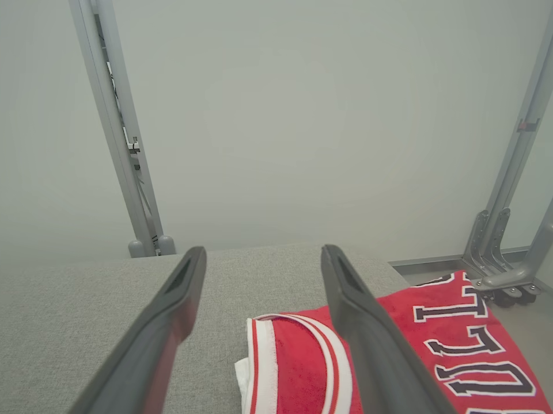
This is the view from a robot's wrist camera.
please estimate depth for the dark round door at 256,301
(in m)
no dark round door visible
Give the depth of point 201,368 relative to the camera. (in m)
approximately 0.259 m
Give a pixel on the garment, and its distance along the optical axis in m.
294,367, 0.216 m
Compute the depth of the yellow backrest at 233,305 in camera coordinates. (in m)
not in view
